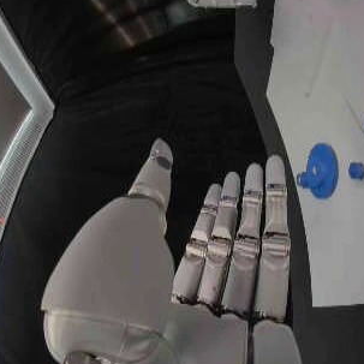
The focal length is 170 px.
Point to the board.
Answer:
(351, 232)

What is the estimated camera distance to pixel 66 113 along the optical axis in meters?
1.338

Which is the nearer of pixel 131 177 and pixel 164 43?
pixel 131 177

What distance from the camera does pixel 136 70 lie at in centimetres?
124.1

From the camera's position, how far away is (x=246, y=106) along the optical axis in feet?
3.018

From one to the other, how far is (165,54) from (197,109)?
21.35 inches

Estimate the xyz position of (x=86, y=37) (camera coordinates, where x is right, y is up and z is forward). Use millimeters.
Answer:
(-702, 934, 981)

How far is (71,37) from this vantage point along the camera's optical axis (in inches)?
36.71

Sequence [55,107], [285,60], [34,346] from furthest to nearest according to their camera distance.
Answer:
[55,107] → [34,346] → [285,60]

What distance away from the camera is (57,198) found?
0.917 meters

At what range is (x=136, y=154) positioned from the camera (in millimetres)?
917

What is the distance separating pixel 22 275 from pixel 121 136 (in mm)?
1090

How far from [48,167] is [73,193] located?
1.570ft

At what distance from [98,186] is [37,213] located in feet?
1.950

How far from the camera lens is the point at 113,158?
0.942 m

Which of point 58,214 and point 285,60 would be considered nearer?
point 285,60

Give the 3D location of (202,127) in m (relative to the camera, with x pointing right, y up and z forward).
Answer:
(0.115, 0.242, 0.911)

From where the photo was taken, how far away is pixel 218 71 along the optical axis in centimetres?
109.7
